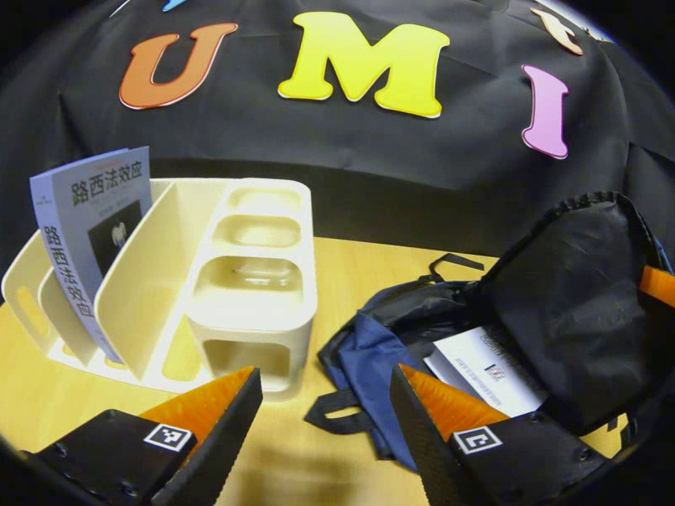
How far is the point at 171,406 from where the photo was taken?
0.254 ft

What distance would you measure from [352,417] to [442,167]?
0.550 m

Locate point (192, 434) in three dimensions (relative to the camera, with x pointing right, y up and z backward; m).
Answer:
(-0.048, -0.068, -0.058)

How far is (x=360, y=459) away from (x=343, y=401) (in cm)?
7.7

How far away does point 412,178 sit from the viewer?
53.9cm

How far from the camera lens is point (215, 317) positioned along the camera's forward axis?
6.17 inches

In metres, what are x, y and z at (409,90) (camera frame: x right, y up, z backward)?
(0.153, 0.389, -0.442)

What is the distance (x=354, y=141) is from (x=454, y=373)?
19.27 inches

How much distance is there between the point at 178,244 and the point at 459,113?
2.002ft

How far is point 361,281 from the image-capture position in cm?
47.5

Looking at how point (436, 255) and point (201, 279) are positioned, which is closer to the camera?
point (201, 279)

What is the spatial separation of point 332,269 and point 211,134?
1.355 ft

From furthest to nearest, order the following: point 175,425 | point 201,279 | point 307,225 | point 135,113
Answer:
point 135,113
point 307,225
point 201,279
point 175,425

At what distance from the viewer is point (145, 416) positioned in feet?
0.208

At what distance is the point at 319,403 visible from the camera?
0.237 metres

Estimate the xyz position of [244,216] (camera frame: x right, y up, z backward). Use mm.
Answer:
(-95, 43, -258)

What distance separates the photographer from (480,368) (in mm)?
245

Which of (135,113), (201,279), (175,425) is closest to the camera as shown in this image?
(175,425)

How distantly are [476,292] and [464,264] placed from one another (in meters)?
0.294

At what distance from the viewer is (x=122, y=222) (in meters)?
0.221

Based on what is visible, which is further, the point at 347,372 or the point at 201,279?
the point at 347,372

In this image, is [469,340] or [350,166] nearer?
[469,340]

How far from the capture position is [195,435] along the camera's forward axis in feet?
0.204
